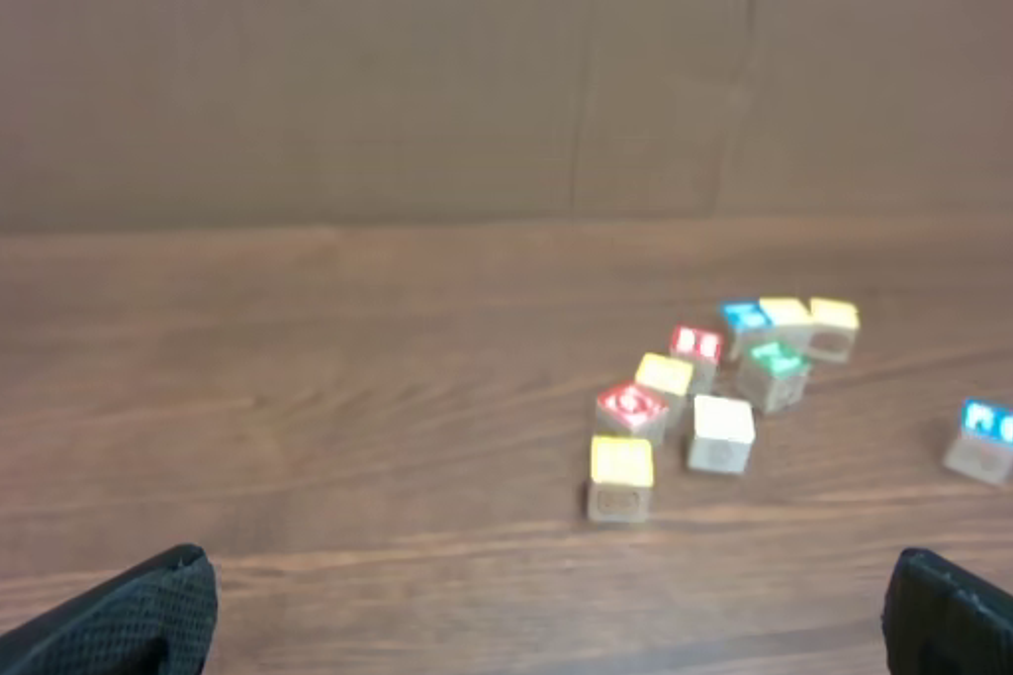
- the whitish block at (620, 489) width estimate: 3.0 centimetres
